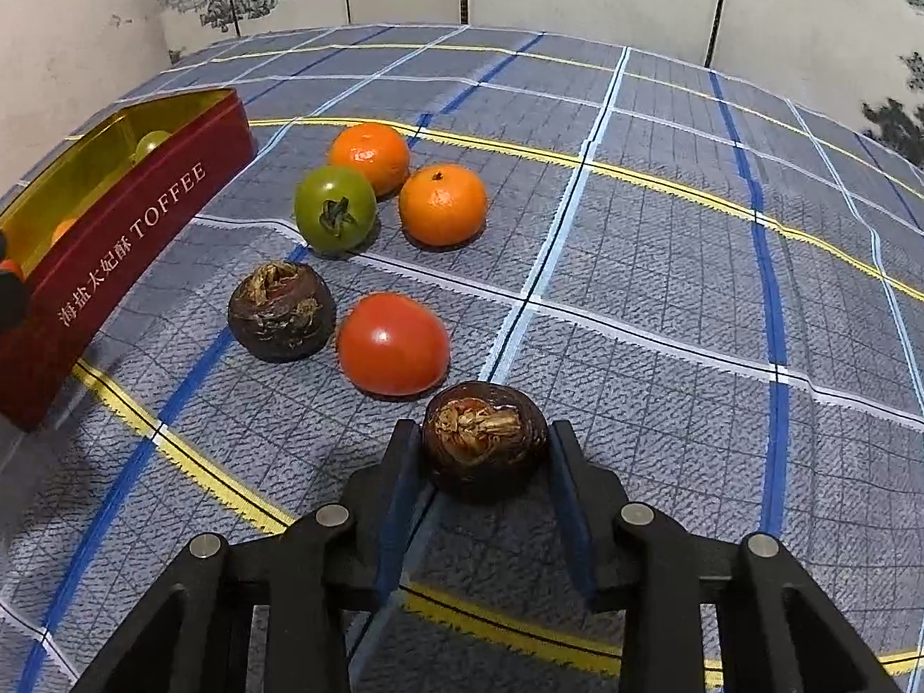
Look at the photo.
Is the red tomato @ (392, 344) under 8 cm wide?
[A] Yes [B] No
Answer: [A] Yes
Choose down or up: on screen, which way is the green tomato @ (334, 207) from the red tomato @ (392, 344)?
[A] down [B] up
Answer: [B] up
